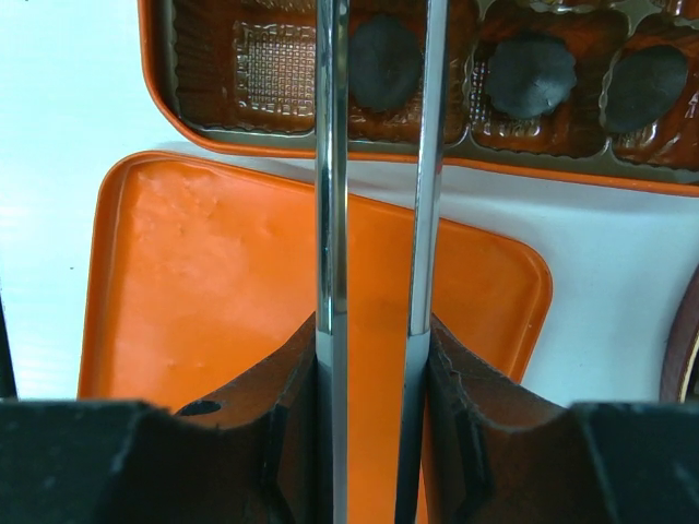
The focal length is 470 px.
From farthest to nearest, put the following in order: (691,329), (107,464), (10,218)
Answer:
(10,218), (691,329), (107,464)

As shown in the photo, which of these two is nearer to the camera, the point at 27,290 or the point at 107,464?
the point at 107,464

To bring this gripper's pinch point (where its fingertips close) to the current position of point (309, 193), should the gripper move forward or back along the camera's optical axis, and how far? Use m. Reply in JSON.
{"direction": "forward", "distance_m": 0.042}

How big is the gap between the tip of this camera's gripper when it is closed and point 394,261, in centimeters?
5.2

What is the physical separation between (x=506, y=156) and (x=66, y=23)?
0.551 feet

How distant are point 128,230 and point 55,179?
0.04 metres

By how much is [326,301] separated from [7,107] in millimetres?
170

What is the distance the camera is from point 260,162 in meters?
0.19

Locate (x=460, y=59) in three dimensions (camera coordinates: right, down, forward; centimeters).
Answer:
(3.5, -6.4, 14.6)

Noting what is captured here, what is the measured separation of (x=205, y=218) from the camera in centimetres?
19.6

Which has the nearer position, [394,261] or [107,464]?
[107,464]

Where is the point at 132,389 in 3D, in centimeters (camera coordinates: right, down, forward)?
(-9.8, 5.8, 22.0)

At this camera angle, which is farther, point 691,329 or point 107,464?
point 691,329

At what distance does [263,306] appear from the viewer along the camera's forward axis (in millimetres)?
205

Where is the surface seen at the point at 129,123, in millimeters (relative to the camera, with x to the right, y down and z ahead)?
(-86, -54, 189)

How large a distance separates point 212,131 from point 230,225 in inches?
2.41

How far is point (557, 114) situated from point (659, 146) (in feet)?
0.12

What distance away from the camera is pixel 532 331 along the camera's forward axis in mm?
200

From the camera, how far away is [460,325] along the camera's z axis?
204 mm

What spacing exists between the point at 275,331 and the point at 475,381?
0.13 m

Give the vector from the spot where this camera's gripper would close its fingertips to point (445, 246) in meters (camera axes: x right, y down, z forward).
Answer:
(0.032, -0.024, 0.046)

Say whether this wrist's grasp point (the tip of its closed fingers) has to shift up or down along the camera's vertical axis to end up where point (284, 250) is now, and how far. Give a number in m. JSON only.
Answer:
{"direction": "up", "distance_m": 0.022}

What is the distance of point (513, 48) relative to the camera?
15.3 cm

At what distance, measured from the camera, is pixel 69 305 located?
0.21m

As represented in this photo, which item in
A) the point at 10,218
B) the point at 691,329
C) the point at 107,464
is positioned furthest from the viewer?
the point at 10,218

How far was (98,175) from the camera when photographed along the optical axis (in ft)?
0.64

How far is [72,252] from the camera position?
8.11 inches
